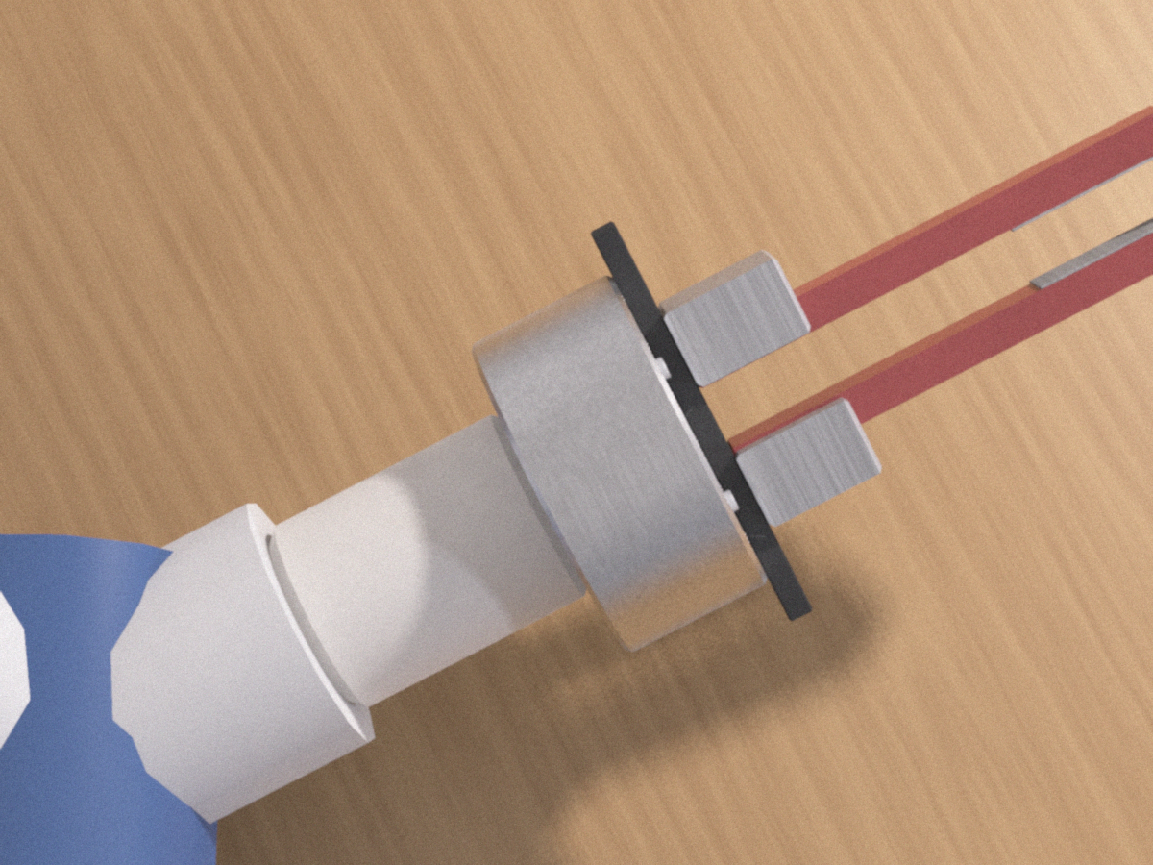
Prompt: Judging from the image, how far is the point at (282, 496) from the point at (777, 394) in m? Answer in JSON.
Response: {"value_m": 0.132}

Prompt: What is the direct line distance between the point at (818, 27) and the point at (170, 536) in m? Answer in JSON.
Response: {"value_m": 0.221}

Prompt: Is the point at (404, 526) in front of the point at (818, 27), as seen from the camera? Answer in JSON.
Response: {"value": true}

Prompt: What's the distance to the point at (170, 536) from the camera position in m? Answer in JSON.
Response: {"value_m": 0.802}

